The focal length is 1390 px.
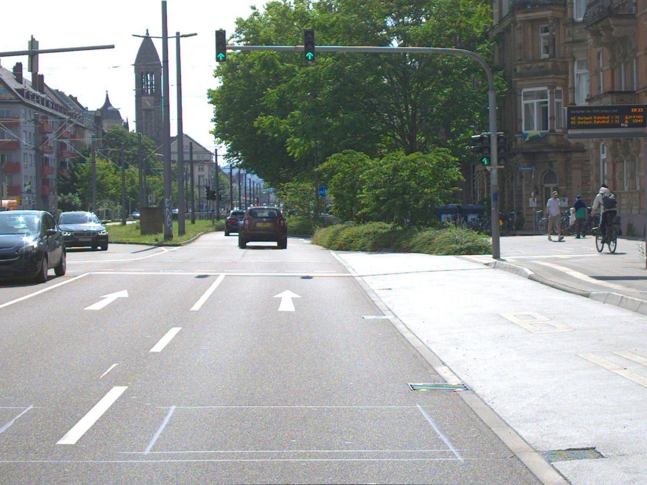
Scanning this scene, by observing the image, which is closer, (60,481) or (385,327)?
(60,481)

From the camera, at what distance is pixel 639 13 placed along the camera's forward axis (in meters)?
50.8

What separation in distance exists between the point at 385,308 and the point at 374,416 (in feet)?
37.3

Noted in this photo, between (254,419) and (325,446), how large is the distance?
140cm

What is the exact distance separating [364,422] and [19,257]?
18.9m

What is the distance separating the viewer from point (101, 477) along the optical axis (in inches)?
316

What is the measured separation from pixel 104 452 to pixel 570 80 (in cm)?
6600

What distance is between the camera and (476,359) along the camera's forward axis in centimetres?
1414

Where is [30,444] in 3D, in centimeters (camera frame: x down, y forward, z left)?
(131, 908, 192)

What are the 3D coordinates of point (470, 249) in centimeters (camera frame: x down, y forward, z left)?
(20, 3898, -414)

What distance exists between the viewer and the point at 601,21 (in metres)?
58.5

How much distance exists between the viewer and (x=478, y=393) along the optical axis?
11.6m

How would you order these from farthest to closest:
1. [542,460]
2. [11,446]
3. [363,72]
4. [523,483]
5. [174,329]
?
[363,72] > [174,329] > [11,446] > [542,460] > [523,483]

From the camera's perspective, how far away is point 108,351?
49.2 feet

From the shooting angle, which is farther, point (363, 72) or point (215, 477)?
point (363, 72)

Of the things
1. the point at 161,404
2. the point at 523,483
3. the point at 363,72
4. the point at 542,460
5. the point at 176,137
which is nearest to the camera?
the point at 523,483

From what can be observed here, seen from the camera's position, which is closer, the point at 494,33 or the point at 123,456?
the point at 123,456

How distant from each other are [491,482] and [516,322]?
10212 mm

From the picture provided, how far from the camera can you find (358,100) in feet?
262

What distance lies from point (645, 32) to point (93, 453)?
149 ft

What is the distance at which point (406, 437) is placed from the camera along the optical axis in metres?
9.37

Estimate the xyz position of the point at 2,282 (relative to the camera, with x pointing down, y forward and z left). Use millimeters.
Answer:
(815, 28710, 6646)

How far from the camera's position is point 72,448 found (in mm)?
8868
